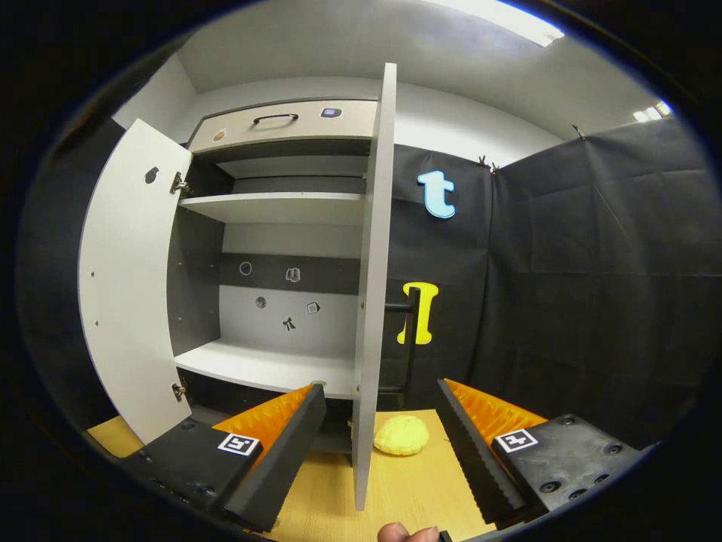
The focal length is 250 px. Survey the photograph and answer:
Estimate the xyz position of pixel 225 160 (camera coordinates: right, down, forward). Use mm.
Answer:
(-381, -347, 526)

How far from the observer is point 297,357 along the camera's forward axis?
64.4 centimetres

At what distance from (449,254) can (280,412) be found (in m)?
1.070

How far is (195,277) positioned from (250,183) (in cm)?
39.4

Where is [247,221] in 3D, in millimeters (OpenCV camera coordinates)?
(-368, -181, 700)

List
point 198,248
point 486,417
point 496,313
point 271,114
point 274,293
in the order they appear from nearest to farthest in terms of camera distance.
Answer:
point 486,417 < point 271,114 < point 198,248 < point 274,293 < point 496,313

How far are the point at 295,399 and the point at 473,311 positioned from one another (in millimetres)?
1118

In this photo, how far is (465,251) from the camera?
1068mm

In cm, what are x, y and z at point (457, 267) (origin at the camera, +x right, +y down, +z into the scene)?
(45.1, -2.0, 105.9)

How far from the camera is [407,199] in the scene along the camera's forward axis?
3.411 feet

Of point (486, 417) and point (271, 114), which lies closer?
point (486, 417)

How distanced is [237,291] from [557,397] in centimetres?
124.5

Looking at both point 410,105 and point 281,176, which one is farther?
point 410,105

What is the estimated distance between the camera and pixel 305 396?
0.409 ft

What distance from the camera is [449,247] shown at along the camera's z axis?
1.057 m

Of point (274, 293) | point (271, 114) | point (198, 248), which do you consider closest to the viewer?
point (271, 114)

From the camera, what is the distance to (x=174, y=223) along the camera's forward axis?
0.452m

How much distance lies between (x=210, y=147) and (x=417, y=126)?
1.127 metres

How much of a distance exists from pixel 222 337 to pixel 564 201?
55.62 inches

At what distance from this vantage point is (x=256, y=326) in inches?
28.59

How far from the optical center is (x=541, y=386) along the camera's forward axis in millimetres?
642

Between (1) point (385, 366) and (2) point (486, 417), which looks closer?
(2) point (486, 417)

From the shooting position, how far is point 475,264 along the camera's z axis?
1.073 meters
